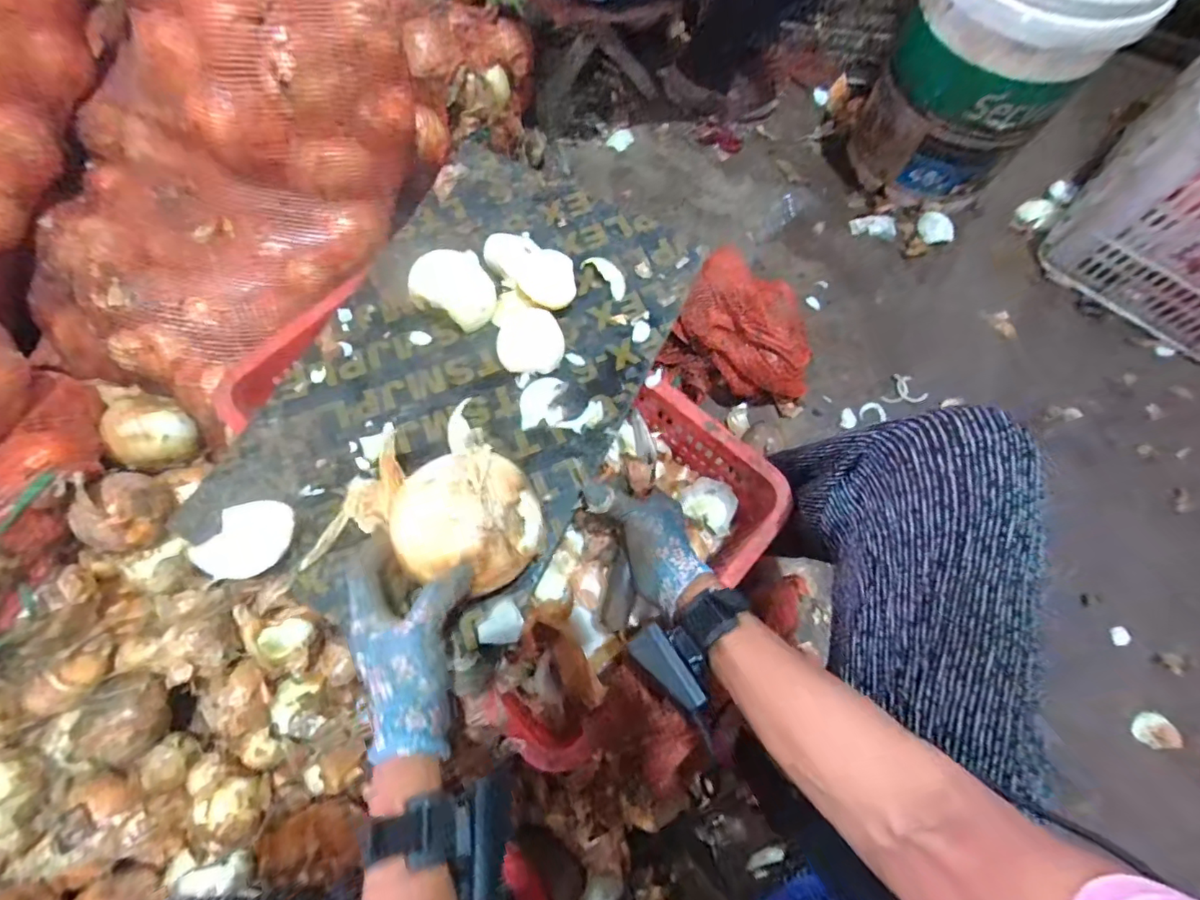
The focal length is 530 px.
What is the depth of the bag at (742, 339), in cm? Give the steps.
Edge pixels: (781, 280), (719, 404)
Physical span ≈ 21.9 cm
Apparent span = √((781 − 719)² + (404 − 280)²) = 139 px
Distance = focal length × physical span ÷ apparent span = 530 × 21.9 ÷ 139 = 83.5 cm
